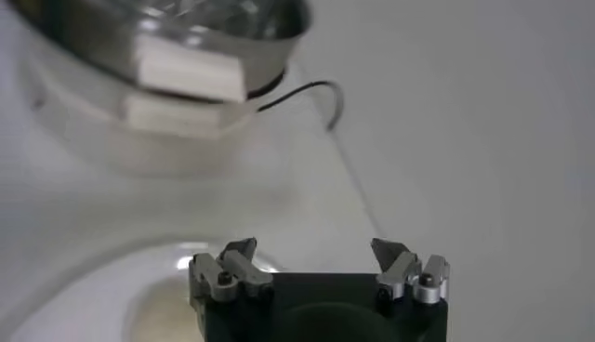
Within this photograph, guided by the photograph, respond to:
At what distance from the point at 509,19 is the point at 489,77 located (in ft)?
0.24

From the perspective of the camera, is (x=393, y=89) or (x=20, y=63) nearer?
(x=20, y=63)

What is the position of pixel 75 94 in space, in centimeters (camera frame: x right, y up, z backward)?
(-26.6, 9.2, -35.6)

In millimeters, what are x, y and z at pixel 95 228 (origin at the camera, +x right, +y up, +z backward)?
(-209, -57, -306)

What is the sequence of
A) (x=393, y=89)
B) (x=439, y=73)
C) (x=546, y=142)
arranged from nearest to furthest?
(x=546, y=142), (x=439, y=73), (x=393, y=89)

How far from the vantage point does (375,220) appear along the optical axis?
1.573 ft

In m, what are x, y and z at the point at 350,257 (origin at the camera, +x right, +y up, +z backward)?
(0.069, -0.120, -0.427)

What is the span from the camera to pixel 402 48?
53.5 cm

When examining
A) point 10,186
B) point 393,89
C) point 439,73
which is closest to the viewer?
point 10,186

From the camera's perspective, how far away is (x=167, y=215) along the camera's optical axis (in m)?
0.34

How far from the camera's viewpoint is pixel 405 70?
52.6cm

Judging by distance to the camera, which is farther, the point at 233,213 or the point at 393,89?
the point at 393,89

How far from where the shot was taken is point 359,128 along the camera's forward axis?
57.1 centimetres

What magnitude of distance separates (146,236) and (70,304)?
0.08 m

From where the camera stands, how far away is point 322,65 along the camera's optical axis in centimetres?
61.9

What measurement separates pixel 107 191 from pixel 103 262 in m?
0.08

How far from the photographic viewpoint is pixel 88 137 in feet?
1.14

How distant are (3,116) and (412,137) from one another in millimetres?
535

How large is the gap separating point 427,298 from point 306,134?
0.39 m

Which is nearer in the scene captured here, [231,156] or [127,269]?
[127,269]

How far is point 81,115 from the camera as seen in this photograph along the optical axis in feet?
1.16

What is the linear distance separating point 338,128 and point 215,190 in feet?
0.86

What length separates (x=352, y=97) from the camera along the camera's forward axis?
0.60m
